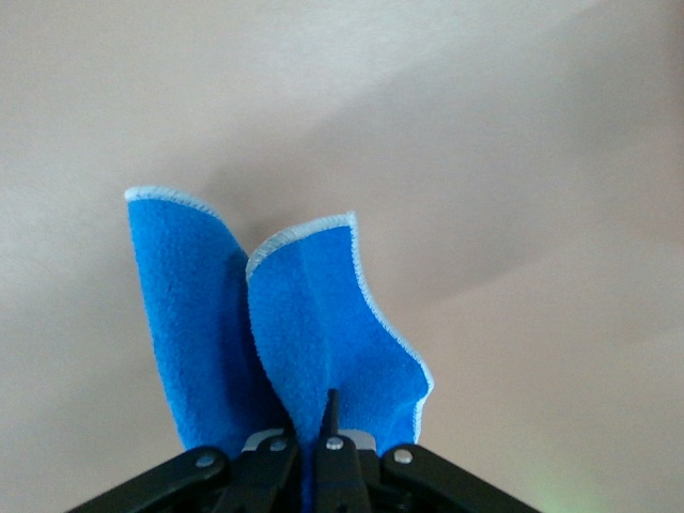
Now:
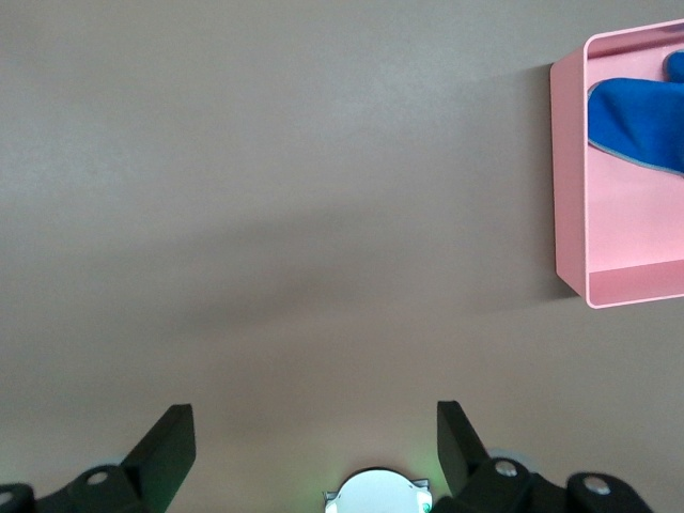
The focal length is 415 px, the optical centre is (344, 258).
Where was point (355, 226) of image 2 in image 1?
[431, 280]
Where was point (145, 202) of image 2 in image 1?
[116, 329]
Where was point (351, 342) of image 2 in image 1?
[453, 424]
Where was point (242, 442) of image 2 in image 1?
out of view
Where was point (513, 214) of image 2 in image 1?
[660, 203]
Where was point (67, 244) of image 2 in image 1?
[25, 410]
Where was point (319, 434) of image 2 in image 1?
out of view
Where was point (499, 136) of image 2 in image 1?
[630, 92]
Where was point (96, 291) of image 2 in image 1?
[90, 455]
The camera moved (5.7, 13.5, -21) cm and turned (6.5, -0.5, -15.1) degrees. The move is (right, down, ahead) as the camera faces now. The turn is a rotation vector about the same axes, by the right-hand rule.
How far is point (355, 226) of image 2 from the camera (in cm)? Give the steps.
In image 1: (431, 280)
Lens distortion: small
Corrected for the turn = (431, 280) rotated by (-6.5, 0.5, 15.1) degrees = (421, 350)
Parallax in y = 350 - 226 = 124 px
Pixels from centre = 350 - 258 = 92 px
Depth = (focal length · move down - pixels from centre · move ahead) / parallax = (415 · 13.5 - 92 · (-21)) / 124 = (5602.5 - (-1932)) / 124 = 7534.5 / 124 = 60.8 cm
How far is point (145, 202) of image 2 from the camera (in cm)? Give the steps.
In image 1: (116, 329)
Lens distortion: small
Corrected for the turn = (116, 329) rotated by (-6.5, 0.5, 15.1) degrees = (100, 315)
Parallax in y = 315 - 202 = 113 px
Pixels from centre = 315 - 258 = 57 px
Depth = (focal length · move down - pixels from centre · move ahead) / parallax = (415 · 13.5 - 57 · (-21)) / 113 = (5602.5 - (-1197)) / 113 = 6799.5 / 113 = 60.2 cm
